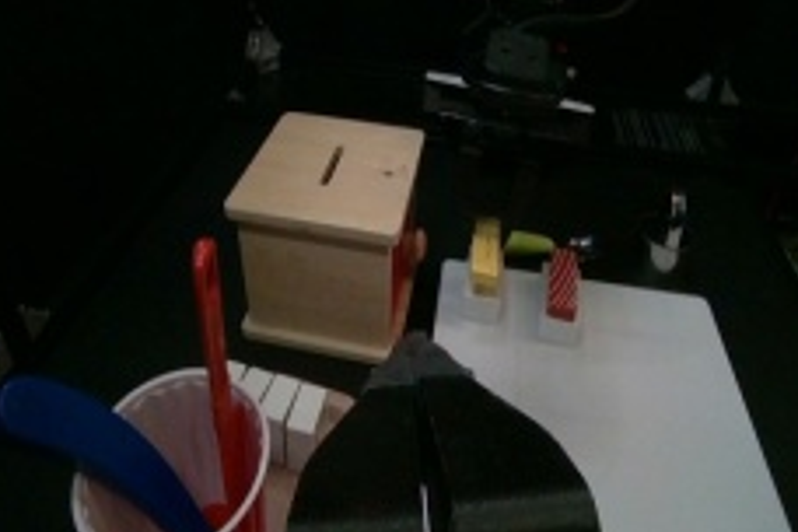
Q1. Going by the photo, to move the white cutting board @ (649, 407) to where the wooden box @ (330, 246) is, would you go right or left?
(1) right
(2) left
A1. 2

Q2. On the screen, which way vertically is the white cutting board @ (649, 407) from the wooden box @ (330, 246)? Up or down?
(1) down
(2) up
A2. 1

Q3. Would the wooden box @ (330, 246) be too wide for fingers opened to 8 cm?
(1) Yes
(2) No
A3. 1

